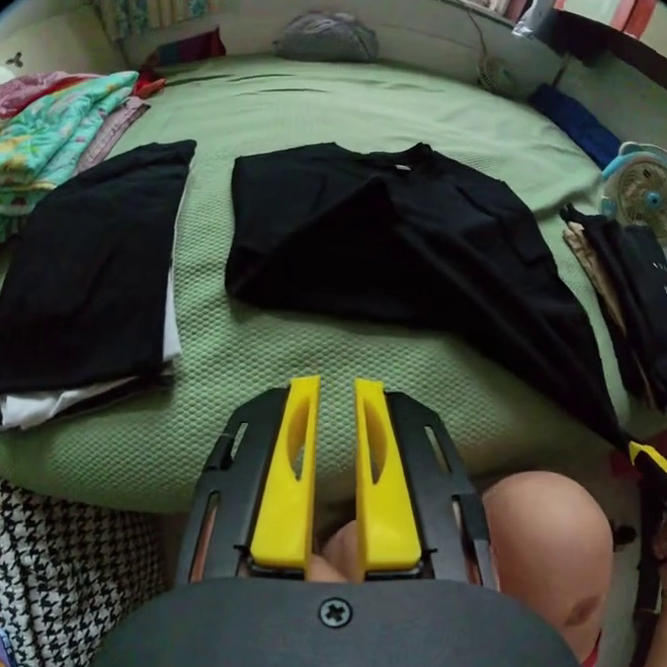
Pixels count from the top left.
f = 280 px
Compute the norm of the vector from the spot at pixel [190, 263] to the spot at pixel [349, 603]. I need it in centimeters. 36.4 cm
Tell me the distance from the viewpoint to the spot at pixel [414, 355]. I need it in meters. 0.297 m
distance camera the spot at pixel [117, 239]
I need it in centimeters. 28.9 cm
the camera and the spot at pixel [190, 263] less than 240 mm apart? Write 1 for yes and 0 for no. 0
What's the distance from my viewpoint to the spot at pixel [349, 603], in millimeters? 38 mm
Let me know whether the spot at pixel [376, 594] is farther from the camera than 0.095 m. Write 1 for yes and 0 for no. 0
